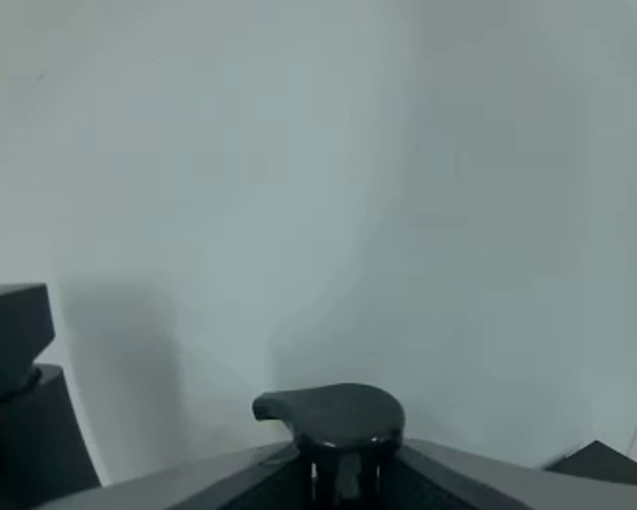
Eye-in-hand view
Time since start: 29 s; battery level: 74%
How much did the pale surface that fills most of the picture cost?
Can't tell from the photo
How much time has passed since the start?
29 s
From the spot at pixel (201, 476), how far is the point at (331, 470)?
Going straight from the spot at pixel (201, 476) to the point at (331, 470) covers 3.8 cm.
How much deeper does the spot at pixel (393, 85) sit in the image than the point at (331, 470)?
The spot at pixel (393, 85) is farther from the camera than the point at (331, 470) by 6.1 cm.
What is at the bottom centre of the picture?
A dark, rounded piece with a hooked left end
Give me the range from the camera to the spot at pixel (437, 64).
The photo places the spot at pixel (437, 64) at a depth of 13.9 cm.
how much further is the spot at pixel (124, 464) than the spot at pixel (201, 476) from the cam
The additional distance from the camera to the spot at pixel (124, 464), beyond the spot at pixel (201, 476), is 4.6 cm.
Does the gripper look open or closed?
The gripper looks open, with dark parts far apart at the left and right edges.
